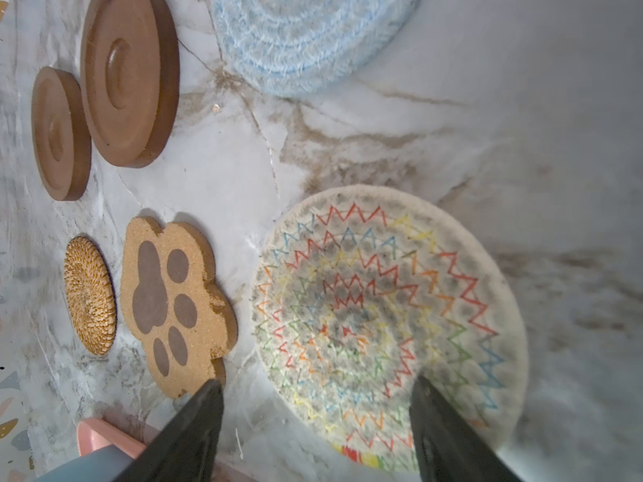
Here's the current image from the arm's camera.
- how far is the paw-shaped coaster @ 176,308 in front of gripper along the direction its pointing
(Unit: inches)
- approximately 2.8 inches
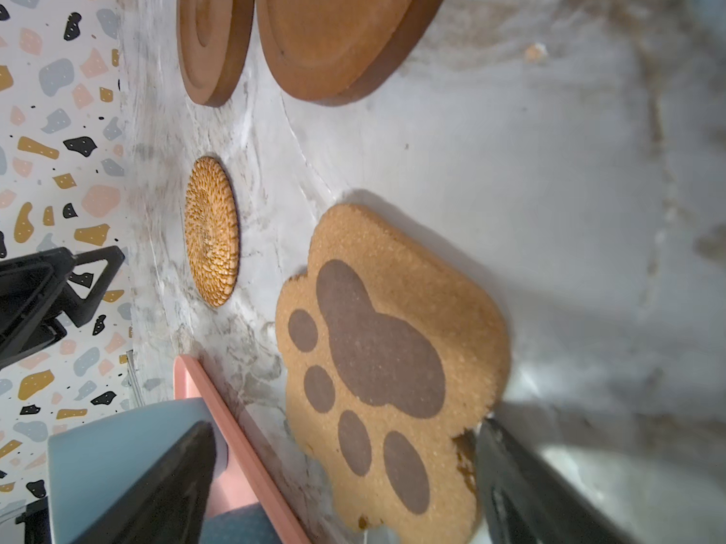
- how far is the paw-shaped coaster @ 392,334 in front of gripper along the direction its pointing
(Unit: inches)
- approximately 1.1 inches
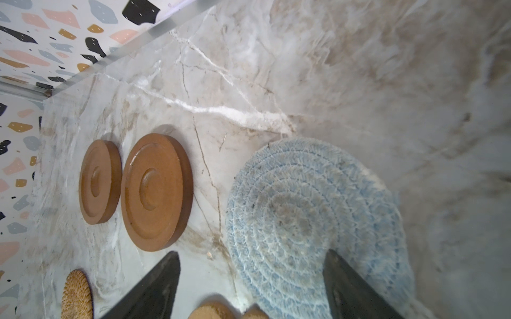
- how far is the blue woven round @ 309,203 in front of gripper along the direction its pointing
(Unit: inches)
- approximately 0.7 inches
